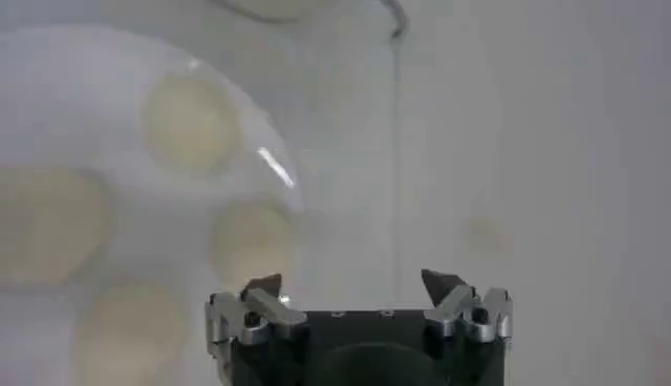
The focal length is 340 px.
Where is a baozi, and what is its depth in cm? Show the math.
Pixel: (257, 236)
Edges: (212, 259), (292, 223)
Span in pixels = √((292 − 212)² + (259 − 223)²) = 88 px
Physical span ≈ 9.1 cm
Depth = focal length × physical span ÷ span in pixels = 340 × 9.1 ÷ 88 = 35.2 cm
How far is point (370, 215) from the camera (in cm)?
49.7
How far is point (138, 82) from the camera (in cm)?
28.5
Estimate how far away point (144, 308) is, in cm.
27.8
